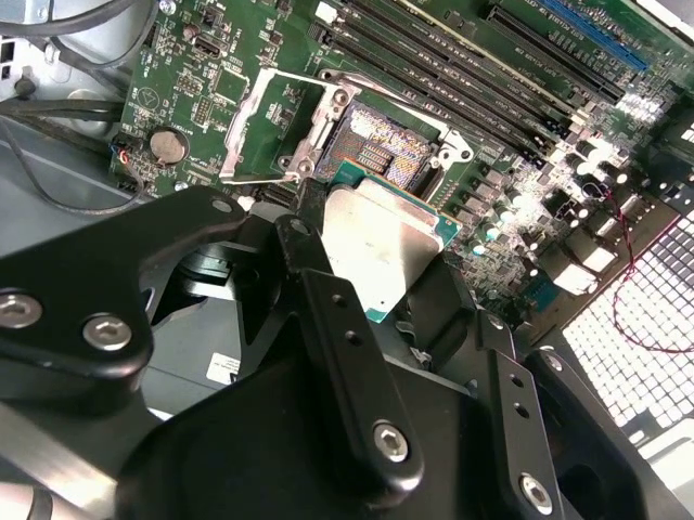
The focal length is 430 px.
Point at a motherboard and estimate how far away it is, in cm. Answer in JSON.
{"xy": [504, 113], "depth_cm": 24.4}
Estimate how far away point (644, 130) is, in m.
0.251
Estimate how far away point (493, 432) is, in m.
0.079
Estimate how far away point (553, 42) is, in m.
0.224
